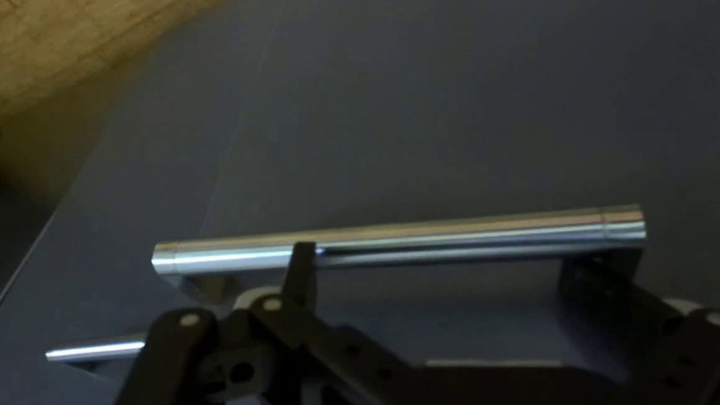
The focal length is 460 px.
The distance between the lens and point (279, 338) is 10.1 cm.
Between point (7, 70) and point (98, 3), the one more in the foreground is point (98, 3).
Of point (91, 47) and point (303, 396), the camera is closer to point (303, 396).
